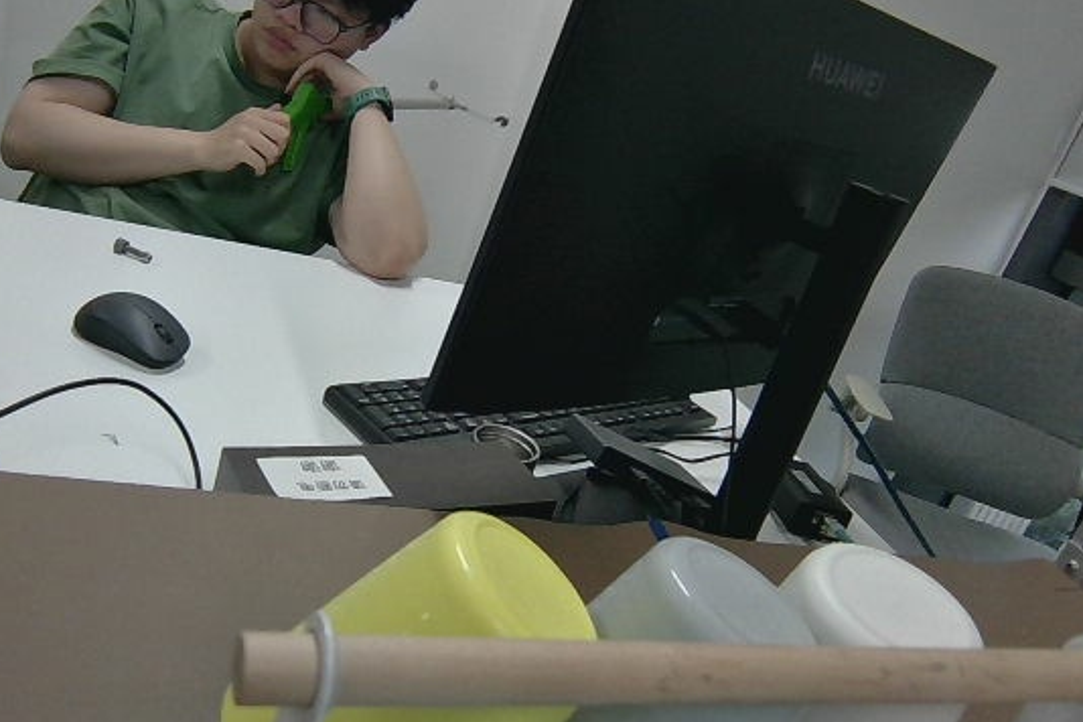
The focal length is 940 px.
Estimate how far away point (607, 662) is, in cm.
19.7
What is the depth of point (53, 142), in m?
1.144
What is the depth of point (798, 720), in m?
0.253
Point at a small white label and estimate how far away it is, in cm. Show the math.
Location: (339, 475)
Opposite edges: (267, 479), (380, 477)
Size in the image = √((380 - 267)² + (479 - 477)²) = 113 px
Real size ≈ 7.8 cm
Distance from the camera = focal length × real size / size in the image = 940 × 7.8 / 113 = 64.9 cm
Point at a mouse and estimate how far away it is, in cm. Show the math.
Location: (126, 323)
Opposite edges: (84, 304), (188, 350)
Size in the image = √((188 - 84)² + (350 - 304)²) = 114 px
Real size ≈ 9.9 cm
Distance from the camera = focal length × real size / size in the image = 940 × 9.9 / 114 = 81.6 cm
